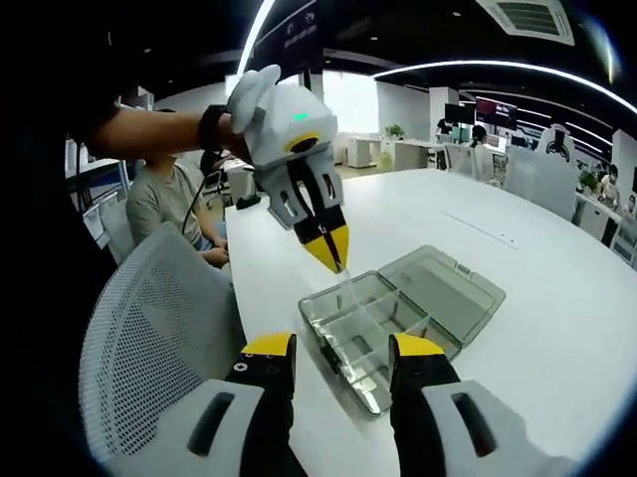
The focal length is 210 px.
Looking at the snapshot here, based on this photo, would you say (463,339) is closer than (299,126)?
No

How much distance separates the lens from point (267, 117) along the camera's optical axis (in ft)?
0.399

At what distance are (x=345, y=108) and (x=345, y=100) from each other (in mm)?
219

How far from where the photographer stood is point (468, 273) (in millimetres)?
268

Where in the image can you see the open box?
(398, 313)

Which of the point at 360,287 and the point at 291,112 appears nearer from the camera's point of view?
the point at 291,112

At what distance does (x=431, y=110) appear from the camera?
4715mm

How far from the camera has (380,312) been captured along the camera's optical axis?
249 millimetres

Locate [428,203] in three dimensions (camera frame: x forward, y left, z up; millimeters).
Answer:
(640, -310, 132)

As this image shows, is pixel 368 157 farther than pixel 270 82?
Yes

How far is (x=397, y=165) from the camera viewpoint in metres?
3.860

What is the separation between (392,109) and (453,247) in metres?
5.820

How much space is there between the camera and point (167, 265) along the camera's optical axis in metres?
0.209

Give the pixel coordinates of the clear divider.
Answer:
(350,295)

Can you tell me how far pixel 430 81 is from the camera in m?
4.076

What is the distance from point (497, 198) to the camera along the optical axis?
70.4 cm

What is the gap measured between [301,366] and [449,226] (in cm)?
48.0

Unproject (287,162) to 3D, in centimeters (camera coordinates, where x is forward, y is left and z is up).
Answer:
(18.6, 4.5, 7.7)

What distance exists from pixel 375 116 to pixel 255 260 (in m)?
5.571
